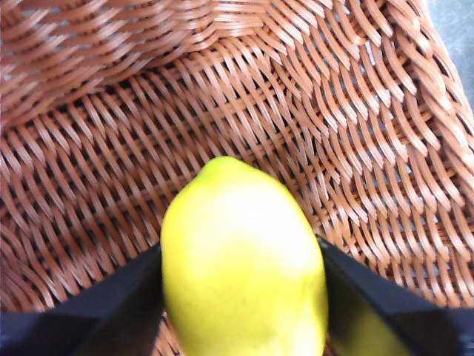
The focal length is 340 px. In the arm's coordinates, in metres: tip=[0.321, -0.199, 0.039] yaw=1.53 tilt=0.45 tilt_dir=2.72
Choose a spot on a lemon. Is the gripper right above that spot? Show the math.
Lemon: at (245, 259)
Where the gripper would land: (242, 246)
Gap right in the image: about -0.006 m
Gap up in the image: about 0.003 m
Image right, in the arm's axes = (cos(yaw), sin(yaw)) = (cos(1.53), sin(1.53)) = (0.041, 0.999)
Image up, in the arm's axes = (-sin(yaw), cos(yaw)) = (-0.999, 0.041)
Move = gap right * image right + gap up * image up = -0.006 * (0.041, 0.999) + 0.003 * (-0.999, 0.041) = (-0.003, -0.006) m
Goal = tip + move = (0.321, -0.199) + (-0.003, -0.006) = (0.318, -0.205) m
Length of the move = sqrt((-0.003)^2 + (-0.006)^2) = 0.007 m
Lined up (within 0.02 m)? 0.007 < 0.02, so yes
